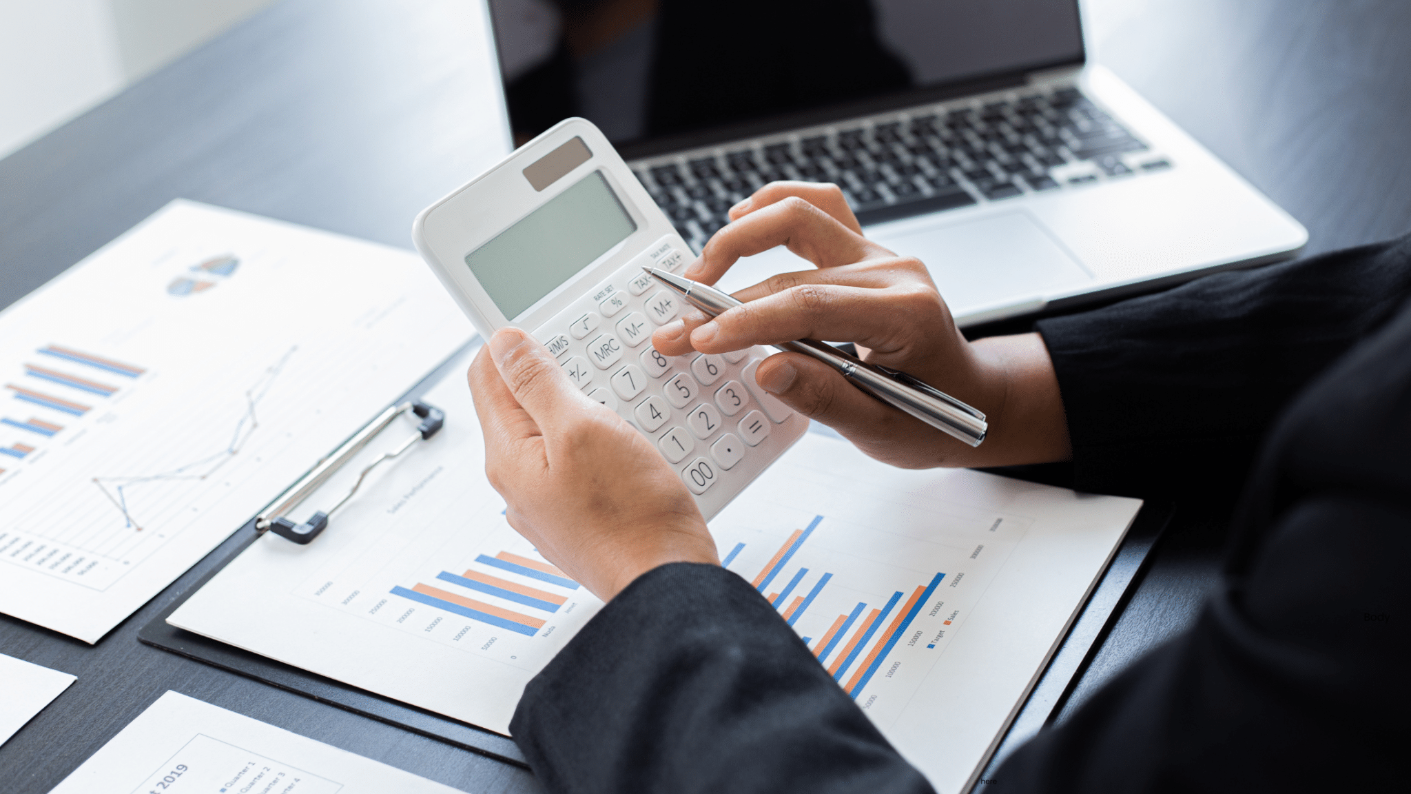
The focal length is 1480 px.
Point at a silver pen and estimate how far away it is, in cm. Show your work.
Pixel: (854, 369)
Opposite edges: (642, 267), (986, 431)
Span in the image = √((986 − 642)² + (431 − 267)²) = 381 px
True span ≈ 12.4 cm
Depth = focal length × true span / span in the image = 1480 × 12.4 / 381 = 48.2 cm
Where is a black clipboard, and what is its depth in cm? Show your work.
Pixel: (511, 752)
Opposite edges: (144, 639), (1110, 625)
Span in the image = √((1110 − 144)² + (639 − 625)²) = 966 px
True span ≈ 30.5 cm
Depth = focal length × true span / span in the image = 1480 × 30.5 / 966 = 46.7 cm
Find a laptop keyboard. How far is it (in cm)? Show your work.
Pixel: (912, 160)
Opposite edges: (650, 189), (1166, 160)
Span in the image = √((1166 − 650)² + (189 − 160)²) = 517 px
True span ≈ 24.2 cm
Depth = focal length × true span / span in the image = 1480 × 24.2 / 517 = 69.3 cm
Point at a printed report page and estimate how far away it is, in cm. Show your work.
Pixel: (796, 535)
Opposite edges: (196, 592), (1093, 585)
Span in the image = √((1093 − 196)² + (592 − 585)²) = 897 px
True span ≈ 29.7 cm
Depth = focal length × true span / span in the image = 1480 × 29.7 / 897 = 49.0 cm
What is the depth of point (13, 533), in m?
0.541
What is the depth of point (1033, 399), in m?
0.525
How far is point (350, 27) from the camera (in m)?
0.894
